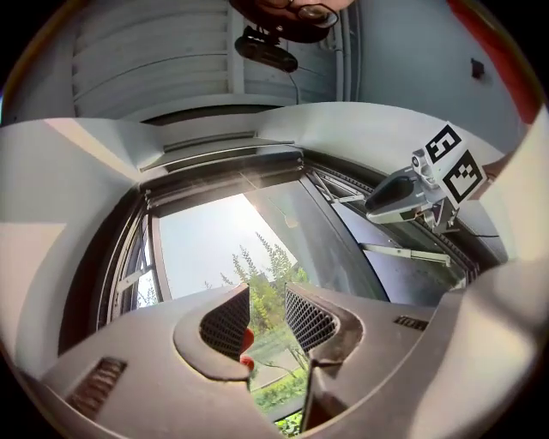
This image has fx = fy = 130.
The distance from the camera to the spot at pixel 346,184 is 43 cm.
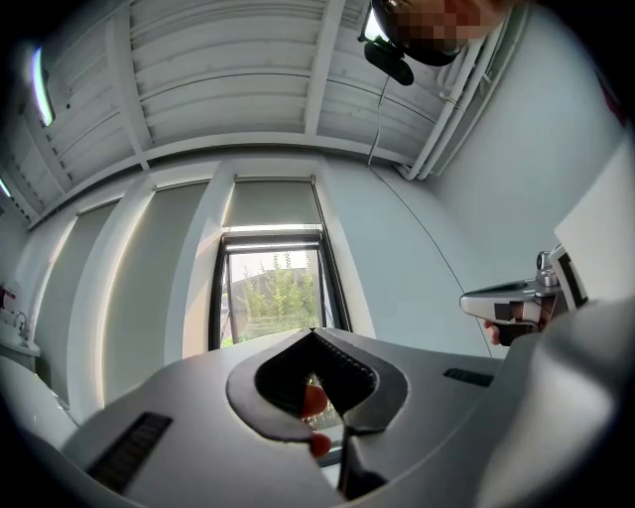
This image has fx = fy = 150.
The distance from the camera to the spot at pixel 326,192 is 106 cm.
